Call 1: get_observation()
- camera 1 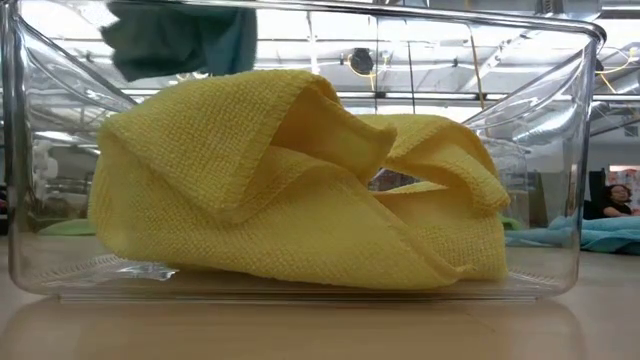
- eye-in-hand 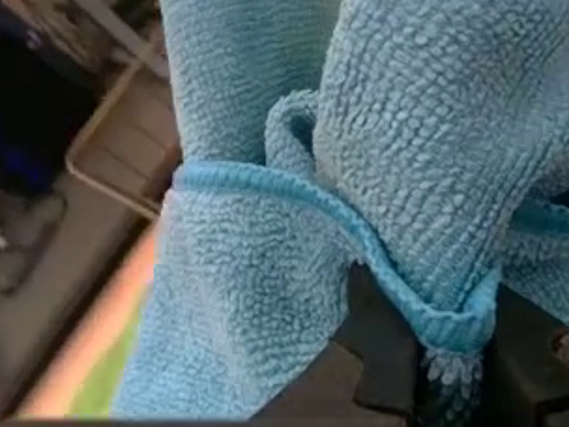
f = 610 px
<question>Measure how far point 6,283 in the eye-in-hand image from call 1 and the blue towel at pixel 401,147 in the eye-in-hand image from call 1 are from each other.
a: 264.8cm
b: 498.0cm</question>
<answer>a</answer>
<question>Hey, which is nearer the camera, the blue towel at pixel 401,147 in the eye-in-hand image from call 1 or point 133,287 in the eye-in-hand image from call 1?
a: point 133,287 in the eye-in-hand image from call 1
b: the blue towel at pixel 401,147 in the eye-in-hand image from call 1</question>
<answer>b</answer>
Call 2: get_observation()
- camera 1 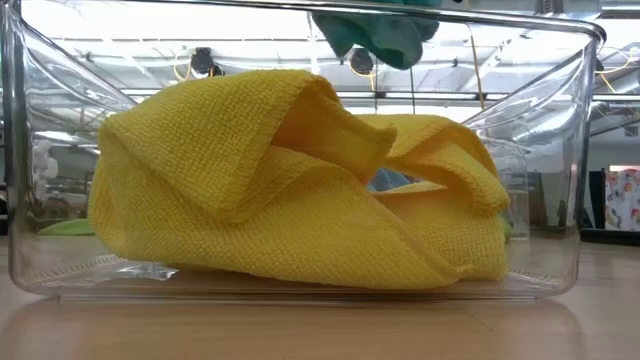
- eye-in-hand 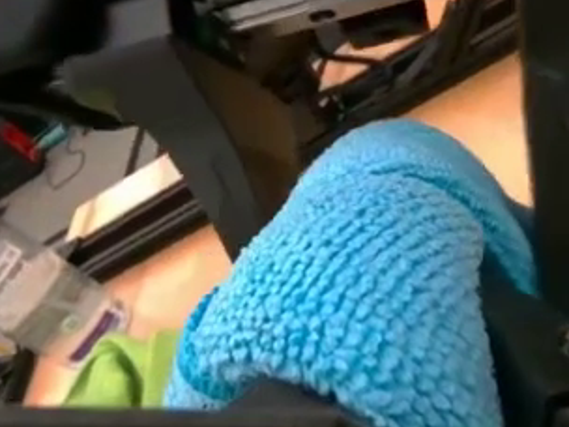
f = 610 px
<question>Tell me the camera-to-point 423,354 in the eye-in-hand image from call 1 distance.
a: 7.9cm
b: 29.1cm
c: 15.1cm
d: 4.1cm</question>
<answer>a</answer>
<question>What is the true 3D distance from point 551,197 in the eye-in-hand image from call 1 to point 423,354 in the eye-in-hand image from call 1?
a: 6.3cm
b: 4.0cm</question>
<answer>b</answer>
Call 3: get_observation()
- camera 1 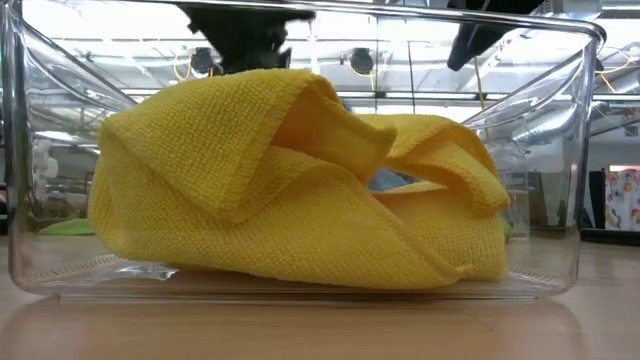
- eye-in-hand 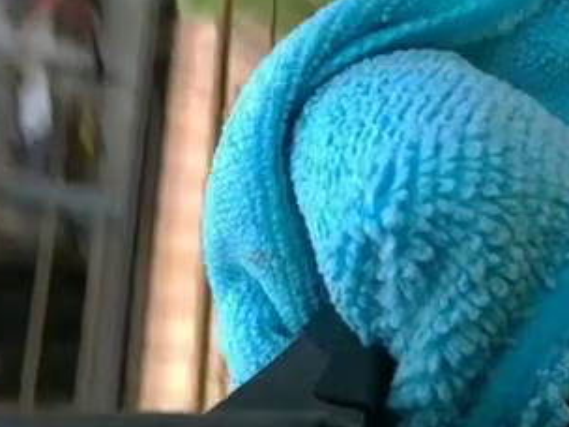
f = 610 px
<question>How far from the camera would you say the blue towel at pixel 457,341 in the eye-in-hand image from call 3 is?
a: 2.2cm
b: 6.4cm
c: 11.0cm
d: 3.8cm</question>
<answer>b</answer>
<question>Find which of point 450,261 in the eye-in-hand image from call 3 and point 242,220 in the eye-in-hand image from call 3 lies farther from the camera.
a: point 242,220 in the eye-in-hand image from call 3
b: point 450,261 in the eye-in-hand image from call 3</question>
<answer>a</answer>
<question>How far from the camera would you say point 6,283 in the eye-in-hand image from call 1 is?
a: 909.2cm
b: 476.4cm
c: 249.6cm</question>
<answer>c</answer>
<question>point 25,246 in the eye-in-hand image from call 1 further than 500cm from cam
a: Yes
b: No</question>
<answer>b</answer>
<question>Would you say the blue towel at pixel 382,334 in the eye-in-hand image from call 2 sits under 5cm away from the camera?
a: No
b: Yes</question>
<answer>a</answer>
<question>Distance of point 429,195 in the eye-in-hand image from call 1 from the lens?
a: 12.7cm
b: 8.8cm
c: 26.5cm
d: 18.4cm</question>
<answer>b</answer>
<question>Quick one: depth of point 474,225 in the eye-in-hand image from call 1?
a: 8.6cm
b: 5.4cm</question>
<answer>a</answer>
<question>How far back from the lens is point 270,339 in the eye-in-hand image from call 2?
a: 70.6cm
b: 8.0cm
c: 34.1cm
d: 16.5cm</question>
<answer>b</answer>
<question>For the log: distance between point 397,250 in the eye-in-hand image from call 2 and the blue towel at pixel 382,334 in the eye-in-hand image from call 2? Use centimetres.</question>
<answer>1.6cm.</answer>
